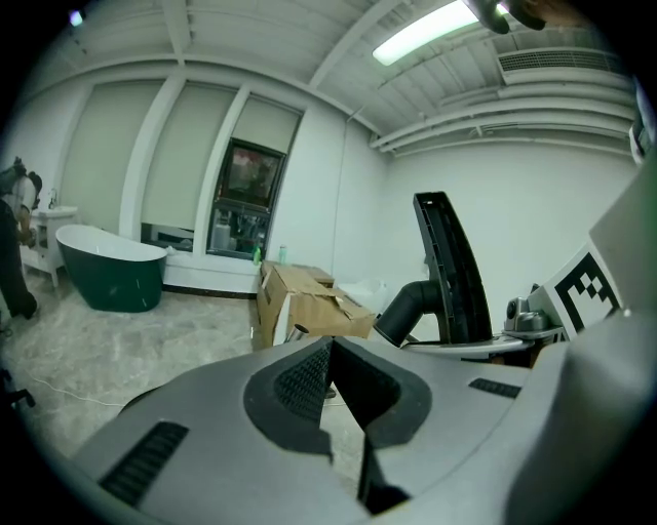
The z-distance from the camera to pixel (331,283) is 1.65 m.
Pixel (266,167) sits 1.69 m from the camera.
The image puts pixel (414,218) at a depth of 1.79 m.
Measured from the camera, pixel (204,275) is 1.44 m away.
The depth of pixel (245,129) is 1.37 m.
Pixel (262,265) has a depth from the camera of 1.56 m.
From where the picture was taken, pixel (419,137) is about 1.53 m away.
